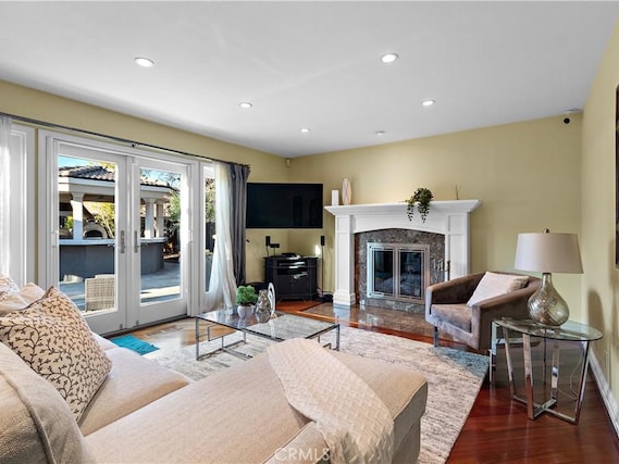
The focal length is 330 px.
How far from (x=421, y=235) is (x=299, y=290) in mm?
2058

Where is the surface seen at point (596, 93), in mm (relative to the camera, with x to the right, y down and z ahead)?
(2380, -1145, 2792)

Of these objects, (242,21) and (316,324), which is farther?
(316,324)

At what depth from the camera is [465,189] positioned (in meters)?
4.32

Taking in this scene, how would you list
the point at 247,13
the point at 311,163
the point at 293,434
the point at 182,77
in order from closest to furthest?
the point at 293,434
the point at 247,13
the point at 182,77
the point at 311,163

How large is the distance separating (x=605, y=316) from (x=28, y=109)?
16.3 feet

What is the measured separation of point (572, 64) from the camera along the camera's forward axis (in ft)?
8.49

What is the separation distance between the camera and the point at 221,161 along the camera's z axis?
4669 millimetres

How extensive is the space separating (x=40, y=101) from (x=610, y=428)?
16.2ft

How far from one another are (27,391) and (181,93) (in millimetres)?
3026

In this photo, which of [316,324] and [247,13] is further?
[316,324]

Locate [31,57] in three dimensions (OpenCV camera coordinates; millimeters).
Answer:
(-2027, -1274, 2402)

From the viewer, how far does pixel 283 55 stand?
2.43m

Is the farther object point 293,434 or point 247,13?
point 247,13

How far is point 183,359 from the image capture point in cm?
294

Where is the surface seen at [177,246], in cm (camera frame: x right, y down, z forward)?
(-171, 18, 432)

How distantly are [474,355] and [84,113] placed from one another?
4403 millimetres

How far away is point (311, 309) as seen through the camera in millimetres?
4879

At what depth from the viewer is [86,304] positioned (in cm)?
349

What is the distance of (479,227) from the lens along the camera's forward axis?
166 inches

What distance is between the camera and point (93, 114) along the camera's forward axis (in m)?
3.38

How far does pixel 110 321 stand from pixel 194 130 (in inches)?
96.8

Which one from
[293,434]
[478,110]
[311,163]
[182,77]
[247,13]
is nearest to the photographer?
[293,434]
